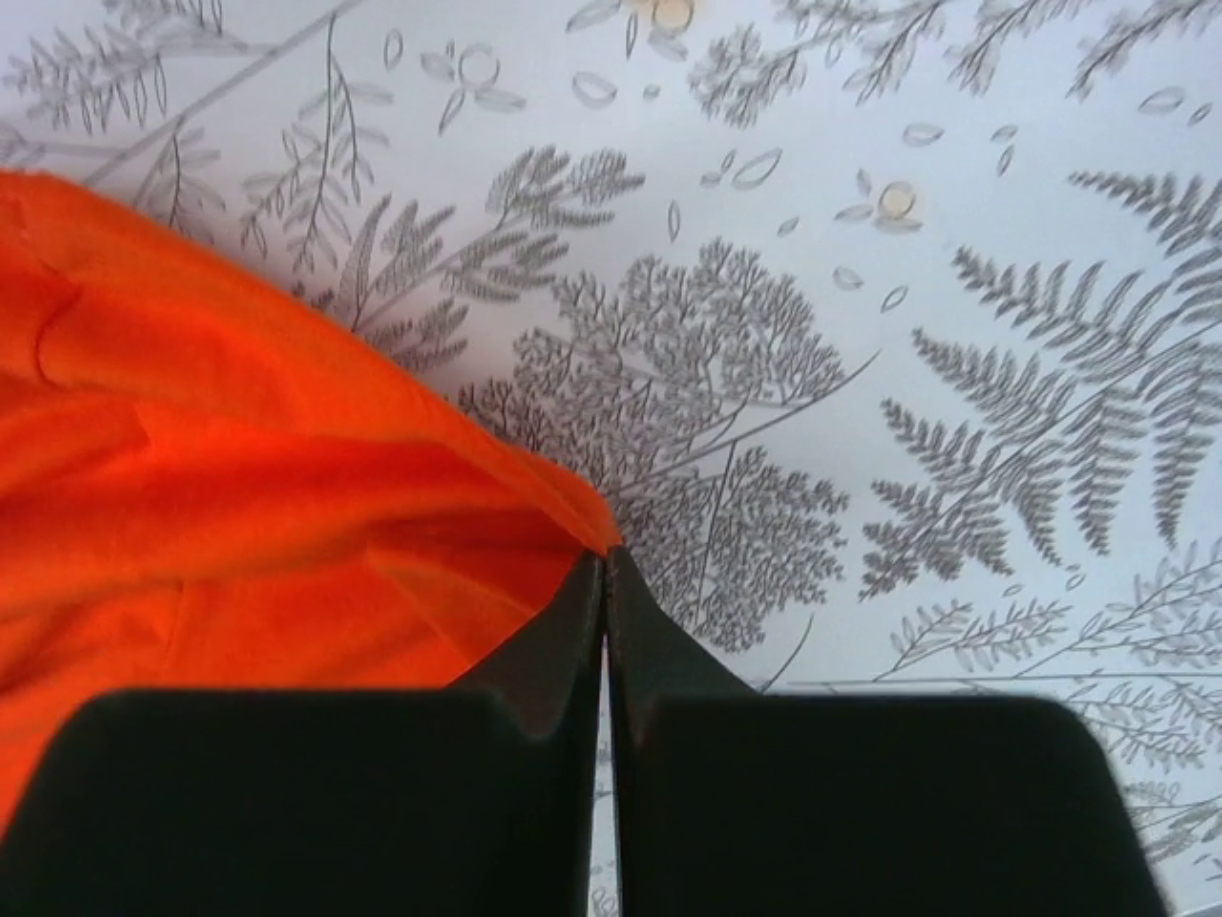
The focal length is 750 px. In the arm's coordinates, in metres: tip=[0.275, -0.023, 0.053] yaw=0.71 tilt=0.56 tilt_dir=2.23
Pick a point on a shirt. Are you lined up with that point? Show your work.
Shirt: pixel (231, 497)
Going straight down, the gripper lands at: (602, 509)
Gap right in the picture ≈ -0.087 m
Gap up in the picture ≈ 0.003 m
Picture right, in the arm's axes = (cos(yaw), sin(yaw)) = (cos(0.71), sin(0.71)) = (0.758, 0.652)
Picture up, in the arm's axes = (-sin(yaw), cos(yaw)) = (-0.652, 0.758)
Move = gap right × picture right + gap up × picture up = -0.087 × (0.758, 0.652) + 0.003 × (-0.652, 0.758) = (-0.068, -0.054) m
Target = tip + move = (0.275, -0.023) + (-0.068, -0.054) = (0.207, -0.077) m
Distance to move = √((-0.068)² + (-0.054)²) = 0.087 m
Lined up (within 0.02 m)? 0.087 ≥ 0.02, so no
